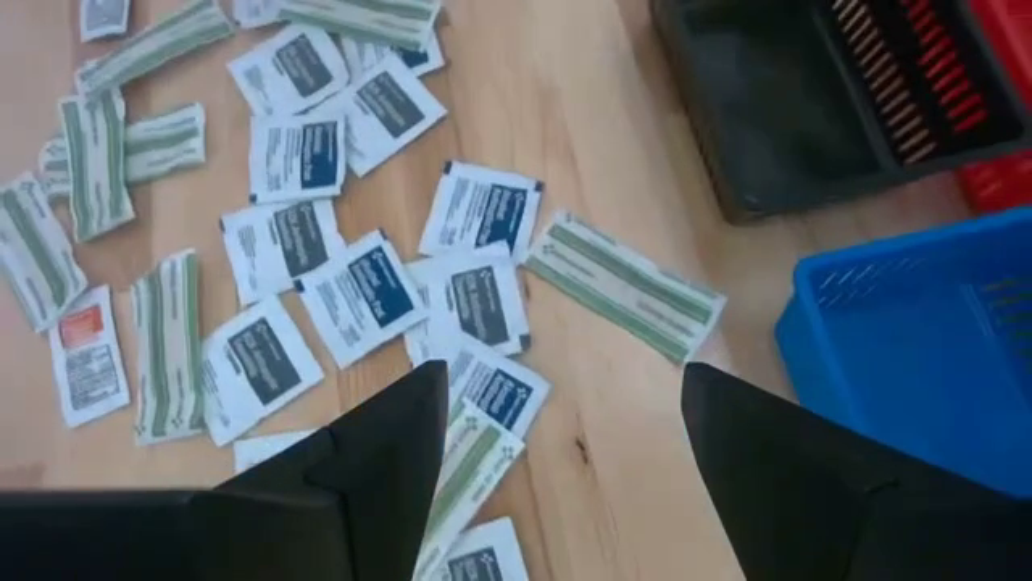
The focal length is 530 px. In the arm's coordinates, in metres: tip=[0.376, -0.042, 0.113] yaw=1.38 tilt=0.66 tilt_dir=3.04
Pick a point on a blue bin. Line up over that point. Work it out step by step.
Blue bin: at (905, 331)
Spot straight below the gripper: (559, 419)
Offset right in the image ≈ 0.151 m
Offset up in the image ≈ 0.036 m
Image right, in the arm's axes = (cos(yaw), sin(yaw)) = (cos(1.38), sin(1.38)) = (0.190, 0.982)
Image up, in the arm's axes = (-sin(yaw), cos(yaw)) = (-0.982, 0.190)
Move = offset right * image right + offset up * image up = 0.151 * (0.190, 0.982) + 0.036 * (-0.982, 0.190) = (-0.007, 0.155) m
New position = tip + move = (0.376, -0.042) + (-0.007, 0.155) = (0.369, 0.113) m
Length of the move = sqrt((-0.007)^2 + 0.155^2) = 0.155 m
Already lined up (within 0.02 m)? 0.155 >= 0.02, so no
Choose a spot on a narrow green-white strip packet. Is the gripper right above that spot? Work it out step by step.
Narrow green-white strip packet: at (610, 280)
Spot straight below the gripper: (559, 419)
Offset right in the image ≈ 0.024 m
Offset up in the image ≈ 0.063 m
Image right, in the arm's axes = (cos(yaw), sin(yaw)) = (cos(1.38), sin(1.38)) = (0.190, 0.982)
Image up, in the arm's axes = (-sin(yaw), cos(yaw)) = (-0.982, 0.190)
Move = offset right * image right + offset up * image up = 0.024 * (0.190, 0.982) + 0.063 * (-0.982, 0.190) = (-0.057, 0.036) m
New position = tip + move = (0.376, -0.042) + (-0.057, 0.036) = (0.319, -0.006) m
Length of the move = sqrt((-0.057)^2 + 0.036^2) = 0.067 m
Lined up (within 0.02 m)? 0.067 >= 0.02, so no
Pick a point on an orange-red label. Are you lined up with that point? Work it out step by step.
Orange-red label: at (84, 323)
Spot straight below the gripper: (559, 419)
Offset right in the image ≈ -0.230 m
Offset up in the image ≈ 0.043 m
Image right, in the arm's axes = (cos(yaw), sin(yaw)) = (cos(1.38), sin(1.38)) = (0.190, 0.982)
Image up, in the arm's axes = (-sin(yaw), cos(yaw)) = (-0.982, 0.190)
Move = offset right * image right + offset up * image up = -0.230 * (0.190, 0.982) + 0.043 * (-0.982, 0.190) = (-0.086, -0.218) m
New position = tip + move = (0.376, -0.042) + (-0.086, -0.218) = (0.290, -0.260) m
Length of the move = sqrt((-0.086)^2 + (-0.218)^2) = 0.234 m
Lined up (within 0.02 m)? 0.234 >= 0.02, so no
